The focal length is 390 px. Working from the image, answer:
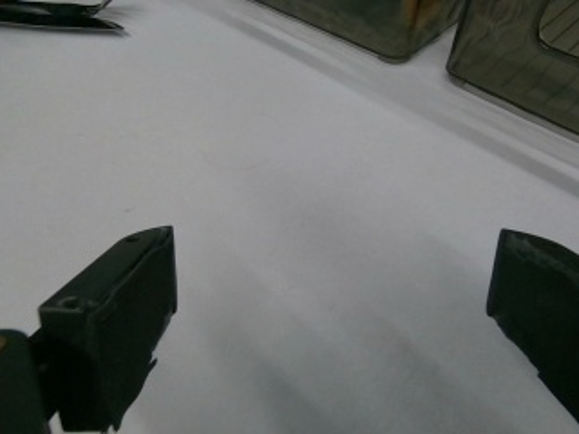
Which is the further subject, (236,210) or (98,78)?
(98,78)

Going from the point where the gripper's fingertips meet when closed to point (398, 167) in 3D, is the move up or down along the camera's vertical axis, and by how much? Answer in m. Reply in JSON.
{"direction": "up", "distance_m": 0.028}

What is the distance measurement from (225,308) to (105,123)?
4.89 inches

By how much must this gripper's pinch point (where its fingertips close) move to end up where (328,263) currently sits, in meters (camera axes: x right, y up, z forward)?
(0.004, -0.010, 0.030)

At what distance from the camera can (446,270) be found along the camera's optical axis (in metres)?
0.137

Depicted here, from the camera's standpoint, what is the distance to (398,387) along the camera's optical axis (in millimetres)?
115

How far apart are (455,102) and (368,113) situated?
4.3 centimetres

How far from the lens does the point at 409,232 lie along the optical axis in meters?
0.147

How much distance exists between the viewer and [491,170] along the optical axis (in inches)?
6.39

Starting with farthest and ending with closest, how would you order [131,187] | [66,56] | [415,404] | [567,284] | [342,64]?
[66,56] > [342,64] > [131,187] > [415,404] > [567,284]

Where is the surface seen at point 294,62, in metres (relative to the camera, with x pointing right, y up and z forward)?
(0.003, 0.086, 0.219)

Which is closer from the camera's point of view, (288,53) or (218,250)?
(218,250)

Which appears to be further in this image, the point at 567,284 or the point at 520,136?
the point at 520,136

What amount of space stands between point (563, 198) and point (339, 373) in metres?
0.112

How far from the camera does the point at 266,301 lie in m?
0.135

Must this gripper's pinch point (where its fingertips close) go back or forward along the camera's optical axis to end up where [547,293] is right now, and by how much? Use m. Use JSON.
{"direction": "back", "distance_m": 0.037}

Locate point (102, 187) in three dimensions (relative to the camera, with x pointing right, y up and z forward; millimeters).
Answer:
(-82, 13, 173)

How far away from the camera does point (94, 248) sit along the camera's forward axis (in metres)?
0.153

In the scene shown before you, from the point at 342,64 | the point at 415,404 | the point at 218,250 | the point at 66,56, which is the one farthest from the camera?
the point at 66,56

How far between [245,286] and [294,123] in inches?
3.41

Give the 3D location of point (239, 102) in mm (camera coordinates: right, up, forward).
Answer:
(-25, 59, 201)

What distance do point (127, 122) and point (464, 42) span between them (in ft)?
0.549

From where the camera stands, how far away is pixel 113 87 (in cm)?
21.7

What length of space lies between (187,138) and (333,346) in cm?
11.9

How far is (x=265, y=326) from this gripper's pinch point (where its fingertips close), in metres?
0.038

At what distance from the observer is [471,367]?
117 millimetres

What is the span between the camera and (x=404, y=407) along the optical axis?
112 millimetres
